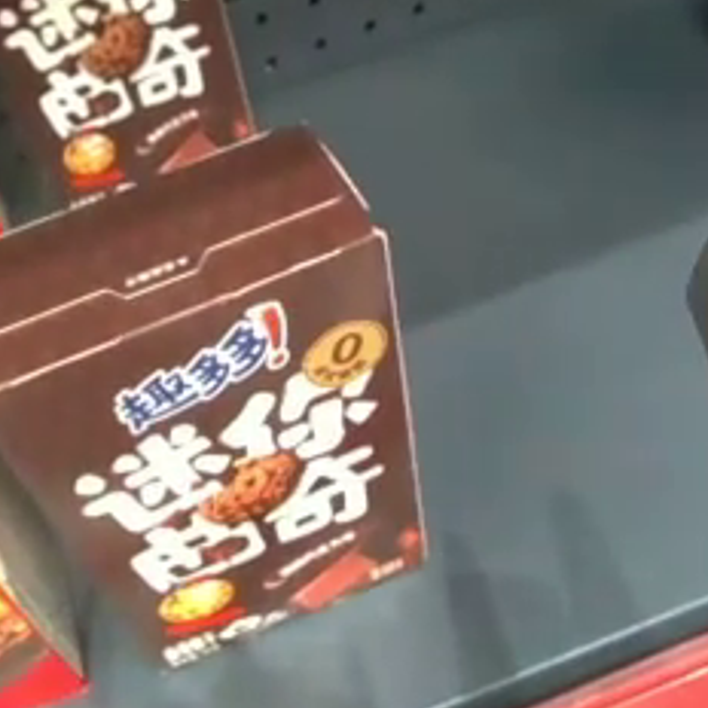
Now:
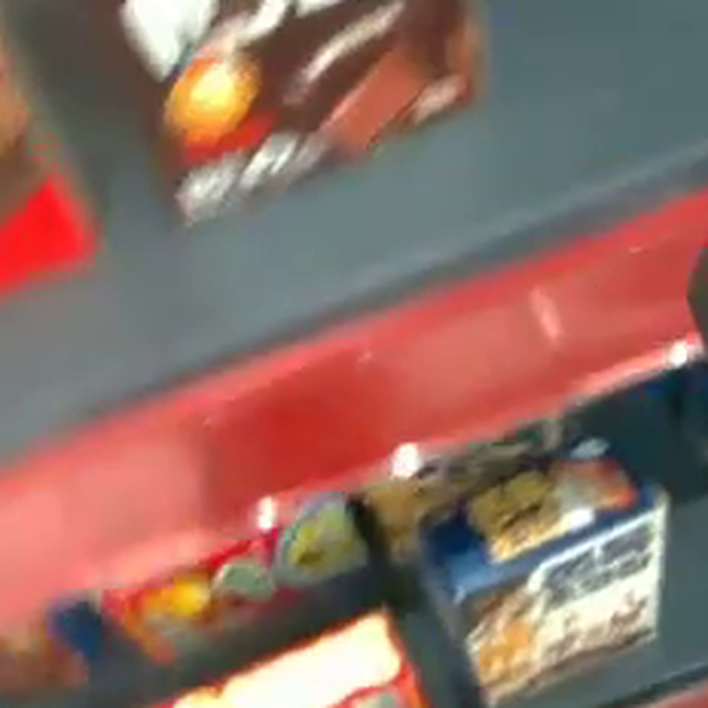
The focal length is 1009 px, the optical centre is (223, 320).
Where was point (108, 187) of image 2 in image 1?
[94, 609]
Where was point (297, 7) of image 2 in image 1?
[276, 541]
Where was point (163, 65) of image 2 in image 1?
[164, 583]
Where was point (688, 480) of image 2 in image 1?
hidden
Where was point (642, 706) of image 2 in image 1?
out of view
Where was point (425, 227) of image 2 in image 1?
[377, 697]
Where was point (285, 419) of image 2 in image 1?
out of view
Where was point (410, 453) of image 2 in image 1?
out of view
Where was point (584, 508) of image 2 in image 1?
out of view
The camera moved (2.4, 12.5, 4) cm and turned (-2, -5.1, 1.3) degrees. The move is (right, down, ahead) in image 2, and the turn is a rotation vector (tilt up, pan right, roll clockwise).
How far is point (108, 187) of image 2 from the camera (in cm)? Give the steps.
In image 1: (94, 609)
Lens distortion: small
Without the rotation = (94, 609) rotated by (2, 5.1, -1.3) degrees = (191, 571)
Parallax in y = 571 − 187 = 384 px
Pixels from centre = 571 − 320 = 251 px
Depth = (focal length × move down − pixels from centre × move ahead) / parallax = (1009 × 12.5 − 251 × 4) / 384 = (12612.5 − 1004) / 384 = 11608.5 / 384 = 30.2 cm
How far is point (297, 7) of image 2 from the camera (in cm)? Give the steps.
In image 1: (276, 541)
Lens distortion: small
Without the rotation = (276, 541) rotated by (2, 5.1, -1.3) degrees = (371, 504)
Parallax in y = 504 − 7 = 497 px
Pixels from centre = 504 − 320 = 184 px
Depth = (focal length × move down − pixels from centre × move ahead) / parallax = (1009 × 12.5 − 184 × 4) / 497 = (12612.5 − 736) / 497 = 11876.5 / 497 = 23.9 cm
